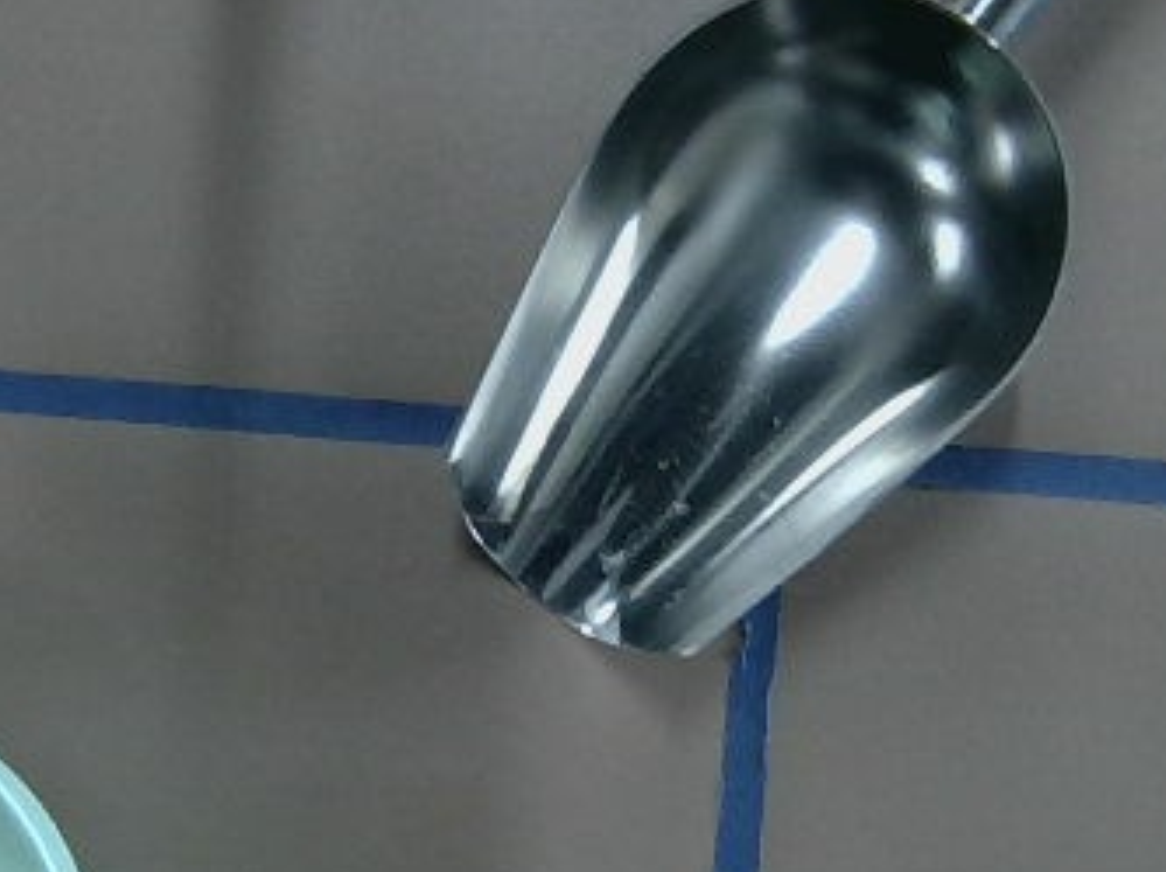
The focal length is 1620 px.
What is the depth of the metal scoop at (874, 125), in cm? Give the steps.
Physical size ≈ 8.5 cm
Opposite edges: (700, 25), (1064, 235)
Size in the image = √((1064 − 700)² + (235 − 25)²) = 420 px
Depth = focal length × physical size / size in the image = 1620 × 8.5 / 420 = 32.8 cm
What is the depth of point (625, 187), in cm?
34.5
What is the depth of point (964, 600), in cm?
36.2
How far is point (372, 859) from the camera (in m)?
0.374
